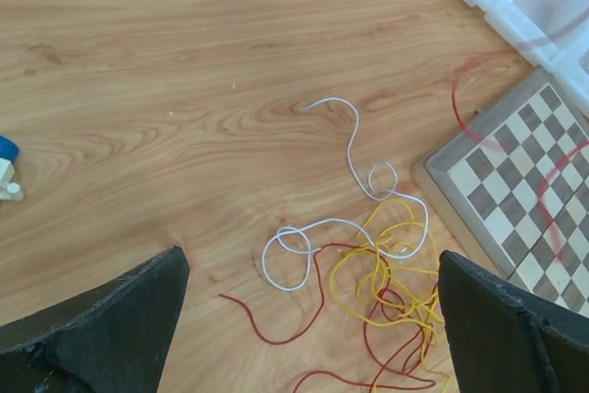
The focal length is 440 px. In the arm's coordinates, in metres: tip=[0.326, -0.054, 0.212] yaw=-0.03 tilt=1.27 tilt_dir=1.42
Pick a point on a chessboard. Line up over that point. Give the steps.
Chessboard: at (479, 179)
Where the gripper would land: (204, 320)
Gap right in the image ≈ 0.266 m
Gap up in the image ≈ 0.157 m
Image right, in the arm's axes = (cos(yaw), sin(yaw)) = (cos(-0.03), sin(-0.03)) = (1.000, -0.030)
Image up, in the arm's axes = (-sin(yaw), cos(yaw)) = (0.030, 1.000)
Move = gap right × image right + gap up × image up = 0.266 × (1.000, -0.030) + 0.157 × (0.030, 1.000) = (0.271, 0.149) m
Goal = tip + move = (0.326, -0.054) + (0.271, 0.149) = (0.597, 0.095) m
Distance to move = √(0.271² + 0.149²) = 0.309 m
Lined up already (within 0.02 m)? 0.309 ≥ 0.02, so no
